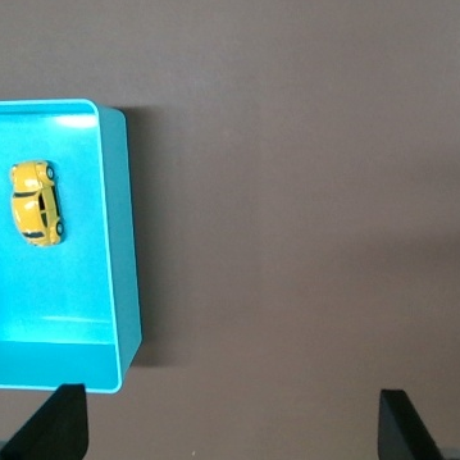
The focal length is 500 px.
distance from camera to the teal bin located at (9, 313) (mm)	658
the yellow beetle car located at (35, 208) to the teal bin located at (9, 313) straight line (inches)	6.7
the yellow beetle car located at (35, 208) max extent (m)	0.100
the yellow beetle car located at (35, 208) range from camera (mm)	584
